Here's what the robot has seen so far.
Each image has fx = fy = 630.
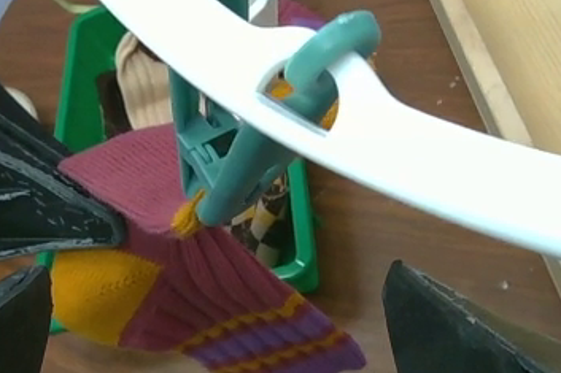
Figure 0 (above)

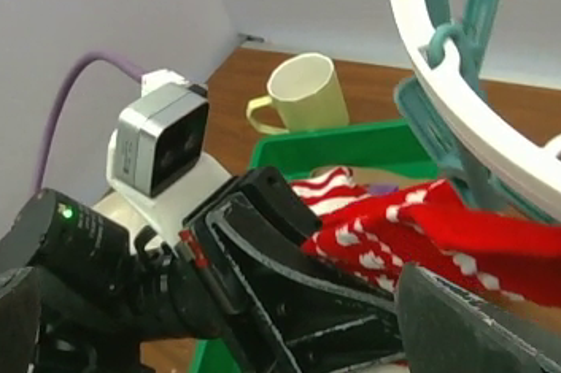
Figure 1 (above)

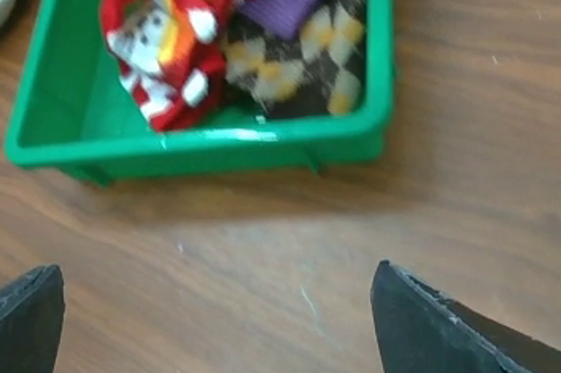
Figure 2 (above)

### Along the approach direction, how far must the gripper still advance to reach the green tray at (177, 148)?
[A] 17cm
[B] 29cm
A

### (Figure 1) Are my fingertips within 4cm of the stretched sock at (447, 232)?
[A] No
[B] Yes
A

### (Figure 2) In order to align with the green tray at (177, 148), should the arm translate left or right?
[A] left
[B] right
A

